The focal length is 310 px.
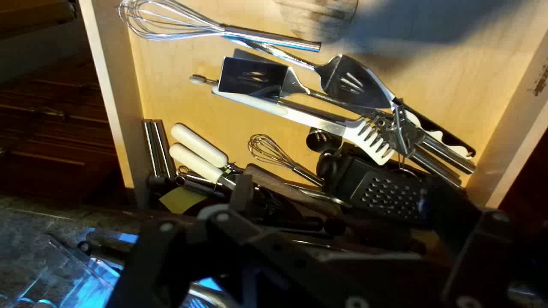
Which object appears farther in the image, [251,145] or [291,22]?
[251,145]

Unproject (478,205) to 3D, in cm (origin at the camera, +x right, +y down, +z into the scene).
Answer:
(31.9, 7.9, 49.6)

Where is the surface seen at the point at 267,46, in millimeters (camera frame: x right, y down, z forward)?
(-12, -156, 449)

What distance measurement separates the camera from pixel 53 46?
3.414 feet

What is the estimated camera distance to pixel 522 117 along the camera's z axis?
0.421 metres

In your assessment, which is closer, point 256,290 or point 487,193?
point 256,290

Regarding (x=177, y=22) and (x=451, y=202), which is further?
(x=177, y=22)

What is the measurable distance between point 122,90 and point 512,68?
55.6 centimetres

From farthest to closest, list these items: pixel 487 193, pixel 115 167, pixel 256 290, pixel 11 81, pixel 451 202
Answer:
pixel 11 81 → pixel 115 167 → pixel 487 193 → pixel 451 202 → pixel 256 290

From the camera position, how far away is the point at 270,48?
0.450 metres

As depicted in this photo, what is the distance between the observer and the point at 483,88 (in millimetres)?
440

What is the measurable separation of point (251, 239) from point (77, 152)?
0.677 m

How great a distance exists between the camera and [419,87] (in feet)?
1.489

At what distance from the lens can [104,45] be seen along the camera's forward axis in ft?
1.416

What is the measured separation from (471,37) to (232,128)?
0.369 m

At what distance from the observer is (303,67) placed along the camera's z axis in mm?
463

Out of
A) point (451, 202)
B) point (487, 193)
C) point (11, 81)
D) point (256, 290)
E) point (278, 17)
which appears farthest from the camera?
point (11, 81)

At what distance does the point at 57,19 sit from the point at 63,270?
862 mm

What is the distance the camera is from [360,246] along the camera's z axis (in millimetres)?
523

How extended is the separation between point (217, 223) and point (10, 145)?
752mm

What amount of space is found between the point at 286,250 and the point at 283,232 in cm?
48.5

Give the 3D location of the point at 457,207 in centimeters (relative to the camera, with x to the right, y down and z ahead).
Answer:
(7.4, 2.1, 12.9)

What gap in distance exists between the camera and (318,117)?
0.473m
